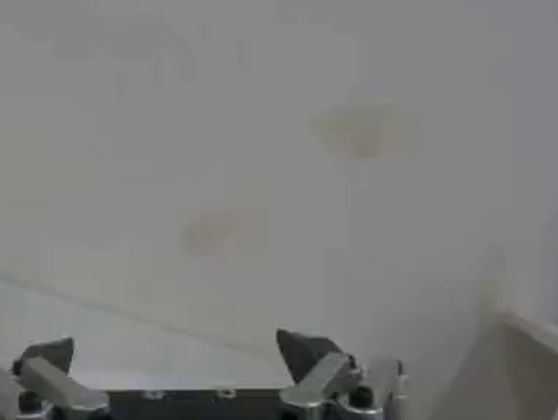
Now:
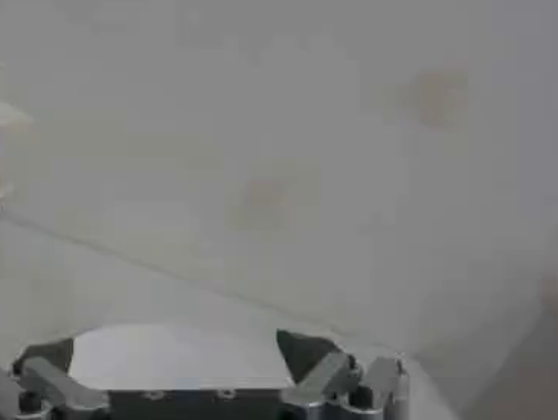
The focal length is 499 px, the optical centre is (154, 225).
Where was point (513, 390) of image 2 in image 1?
[457, 413]
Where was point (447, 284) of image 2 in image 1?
[388, 313]
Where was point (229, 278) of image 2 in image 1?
[177, 315]
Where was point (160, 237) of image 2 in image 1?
[107, 276]
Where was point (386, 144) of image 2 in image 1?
[322, 178]
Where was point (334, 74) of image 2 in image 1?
[269, 112]
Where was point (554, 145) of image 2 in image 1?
[477, 176]
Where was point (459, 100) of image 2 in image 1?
[387, 134]
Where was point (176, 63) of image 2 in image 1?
[116, 104]
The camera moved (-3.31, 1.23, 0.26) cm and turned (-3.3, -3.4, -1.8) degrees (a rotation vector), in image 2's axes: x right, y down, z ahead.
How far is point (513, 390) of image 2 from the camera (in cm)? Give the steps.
Same point in image 1: (457, 413)
Lens distortion: too large to triangulate
Depth by eye: about 64.5 cm
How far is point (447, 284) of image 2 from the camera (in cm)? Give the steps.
Same point in image 1: (388, 313)
Lens distortion: small
Corrected for the turn = (388, 313) rotated by (3.3, 3.4, 1.8) degrees = (420, 294)
Disparity in x = 420 - 447 = -27 px
Pixels from centre = 420 - 154 = 266 px
Depth = (focal length * move right - pixels from centre * move ahead) / disparity = (499 * (-3.31) - 266 * 0.26) / (-27) = (-1651.69 - 69.16) / (-27) = -1720.85 / (-27) = 63.7 cm
